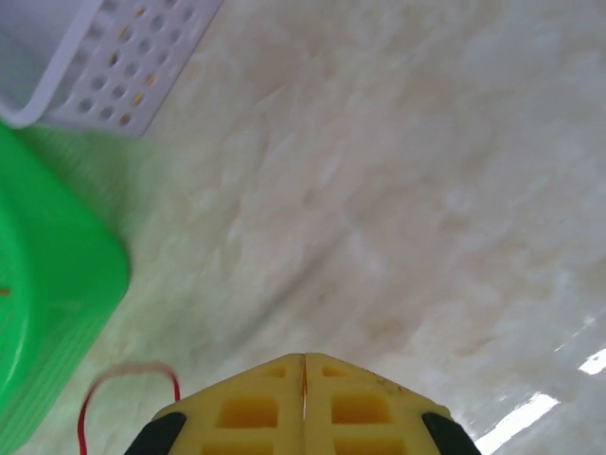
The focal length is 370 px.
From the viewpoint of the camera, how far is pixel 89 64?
0.18 metres

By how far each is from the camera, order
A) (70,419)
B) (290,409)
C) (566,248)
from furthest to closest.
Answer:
(70,419)
(566,248)
(290,409)

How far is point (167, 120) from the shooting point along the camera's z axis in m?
0.25

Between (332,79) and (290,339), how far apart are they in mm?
153

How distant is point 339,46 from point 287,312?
15.6cm

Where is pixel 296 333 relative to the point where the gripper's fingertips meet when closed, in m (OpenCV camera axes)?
(-0.004, 0.024, 0.125)

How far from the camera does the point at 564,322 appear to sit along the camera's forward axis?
17.5cm

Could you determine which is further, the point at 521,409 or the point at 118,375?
the point at 118,375

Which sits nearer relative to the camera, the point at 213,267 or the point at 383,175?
the point at 383,175

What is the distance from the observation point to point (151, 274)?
253 millimetres

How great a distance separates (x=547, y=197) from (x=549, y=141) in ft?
0.09

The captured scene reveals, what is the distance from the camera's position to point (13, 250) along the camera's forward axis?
15.8 centimetres

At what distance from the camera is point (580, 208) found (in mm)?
173

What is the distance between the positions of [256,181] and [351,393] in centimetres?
17.3

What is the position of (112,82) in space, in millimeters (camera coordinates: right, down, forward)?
(-105, -82, 204)

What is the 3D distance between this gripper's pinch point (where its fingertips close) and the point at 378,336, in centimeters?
11.9

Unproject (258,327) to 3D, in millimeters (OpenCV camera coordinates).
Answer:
(-27, 58, 227)

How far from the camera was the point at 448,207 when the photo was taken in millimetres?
192

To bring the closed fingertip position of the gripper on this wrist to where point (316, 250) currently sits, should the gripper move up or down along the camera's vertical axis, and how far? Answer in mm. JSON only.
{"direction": "up", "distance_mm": 24}

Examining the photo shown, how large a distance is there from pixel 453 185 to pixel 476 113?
38mm

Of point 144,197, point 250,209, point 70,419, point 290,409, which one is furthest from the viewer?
point 70,419

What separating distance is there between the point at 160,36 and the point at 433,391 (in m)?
0.25

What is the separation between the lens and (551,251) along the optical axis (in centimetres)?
17.7

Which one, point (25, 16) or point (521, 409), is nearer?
point (521, 409)

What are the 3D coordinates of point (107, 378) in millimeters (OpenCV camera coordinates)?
(-141, 106, 265)

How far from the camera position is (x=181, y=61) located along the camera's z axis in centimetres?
23.7

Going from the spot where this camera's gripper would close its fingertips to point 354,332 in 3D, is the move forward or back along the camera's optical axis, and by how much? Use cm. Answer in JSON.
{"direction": "forward", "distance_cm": 11.4}
